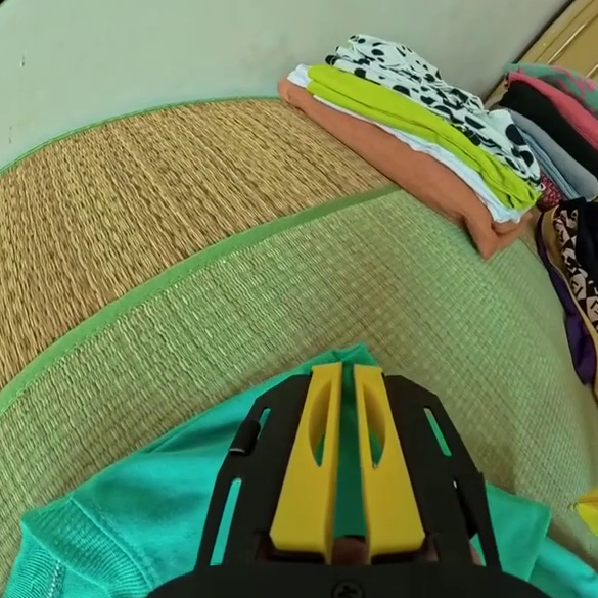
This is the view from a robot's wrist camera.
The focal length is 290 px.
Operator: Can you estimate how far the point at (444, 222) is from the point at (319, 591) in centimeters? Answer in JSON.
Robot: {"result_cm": 40.7}
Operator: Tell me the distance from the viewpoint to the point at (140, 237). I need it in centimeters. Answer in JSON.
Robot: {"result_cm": 21.9}
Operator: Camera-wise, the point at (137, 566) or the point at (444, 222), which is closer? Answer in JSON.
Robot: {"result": "point at (137, 566)"}
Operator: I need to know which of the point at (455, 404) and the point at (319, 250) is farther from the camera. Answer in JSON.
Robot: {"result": "point at (319, 250)"}
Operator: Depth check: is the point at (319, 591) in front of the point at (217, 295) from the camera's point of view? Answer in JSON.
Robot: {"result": true}
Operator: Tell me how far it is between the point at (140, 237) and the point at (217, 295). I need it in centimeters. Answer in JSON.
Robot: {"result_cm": 8.7}
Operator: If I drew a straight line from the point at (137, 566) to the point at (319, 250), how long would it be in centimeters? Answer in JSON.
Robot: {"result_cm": 25.9}
